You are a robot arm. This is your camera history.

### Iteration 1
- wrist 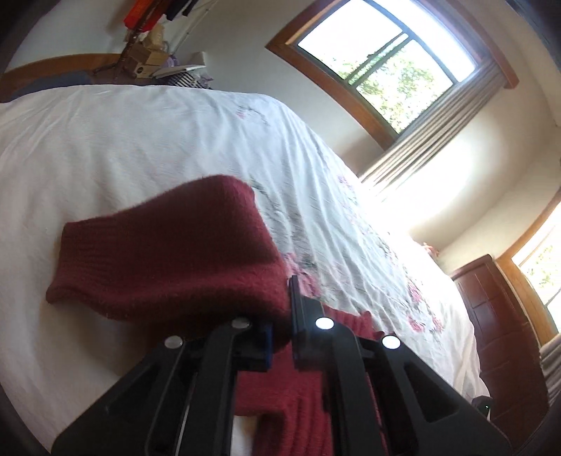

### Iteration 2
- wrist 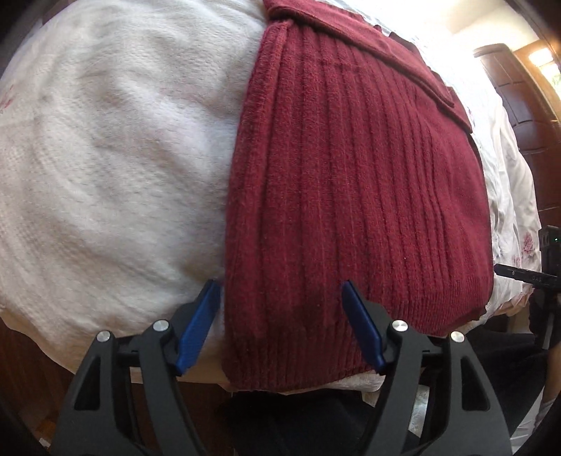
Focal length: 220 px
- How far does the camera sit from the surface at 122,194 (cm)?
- Estimated at 9.5 cm.
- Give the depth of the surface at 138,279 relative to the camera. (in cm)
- Around 9.7 cm.
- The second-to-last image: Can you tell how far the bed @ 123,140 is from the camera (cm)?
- It's roughly 22.0 cm from the lens.
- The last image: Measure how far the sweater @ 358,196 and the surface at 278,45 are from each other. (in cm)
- My estimate is 14.8 cm.
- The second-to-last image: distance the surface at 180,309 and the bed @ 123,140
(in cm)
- 27.2 cm or so.
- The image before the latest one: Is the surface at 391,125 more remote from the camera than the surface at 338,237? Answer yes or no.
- Yes
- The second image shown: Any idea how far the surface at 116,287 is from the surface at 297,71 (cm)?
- My estimate is 19.8 cm.
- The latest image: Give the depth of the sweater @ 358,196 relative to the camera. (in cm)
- 14.5 cm.
